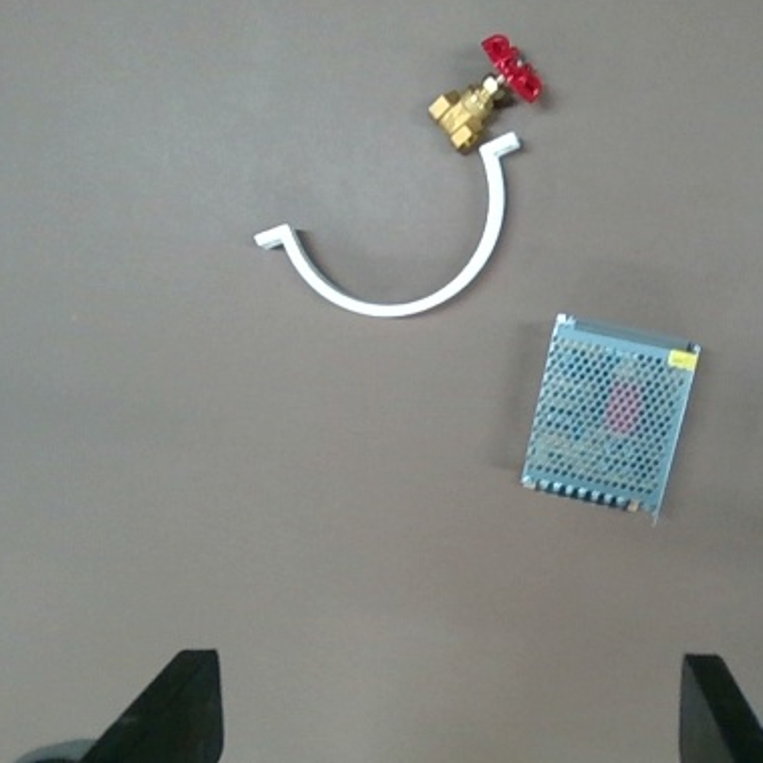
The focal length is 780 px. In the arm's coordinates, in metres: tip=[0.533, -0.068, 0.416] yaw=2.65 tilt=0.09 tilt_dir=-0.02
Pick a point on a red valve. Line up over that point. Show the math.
Red valve: at (522, 79)
Going straight down, the gripper lands at: (532, 410)
Error right in the picture ≈ -0.002 m
Error up in the picture ≈ 0.224 m
Picture right, in the arm's axes = (cos(yaw), sin(yaw)) = (cos(2.65), sin(2.65)) = (-0.882, 0.472)
Picture up, in the arm's axes = (-sin(yaw), cos(yaw)) = (-0.472, -0.882)
Move = error right * picture right + error up * picture up = -0.002 * (-0.882, 0.472) + 0.224 * (-0.472, -0.882) = (-0.104, -0.199) m
Goal = tip + move = (0.533, -0.068) + (-0.104, -0.199) = (0.429, -0.267) m
Distance to move = sqrt((-0.104)^2 + (-0.199)^2) = 0.225 m
Lined up already (within 0.02 m)? 0.225 >= 0.02, so no
